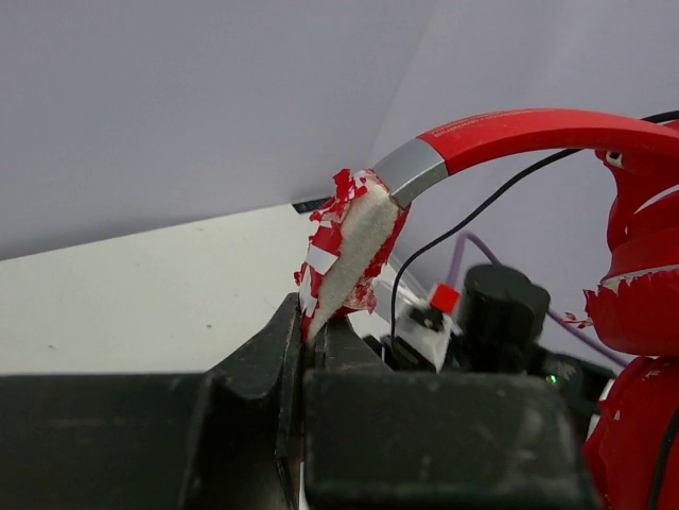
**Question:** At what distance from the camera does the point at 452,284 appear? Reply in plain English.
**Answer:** About 0.821 metres from the camera.

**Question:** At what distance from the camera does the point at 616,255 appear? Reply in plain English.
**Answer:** About 0.127 metres from the camera.

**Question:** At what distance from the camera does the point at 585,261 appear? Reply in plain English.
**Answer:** About 0.627 metres from the camera.

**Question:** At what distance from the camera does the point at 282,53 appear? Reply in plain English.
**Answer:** About 0.634 metres from the camera.

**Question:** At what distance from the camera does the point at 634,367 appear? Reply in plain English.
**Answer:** About 0.141 metres from the camera.

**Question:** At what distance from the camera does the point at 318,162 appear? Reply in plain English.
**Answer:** About 0.866 metres from the camera.

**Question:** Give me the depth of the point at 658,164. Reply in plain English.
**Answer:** I'd estimate 0.119 metres.

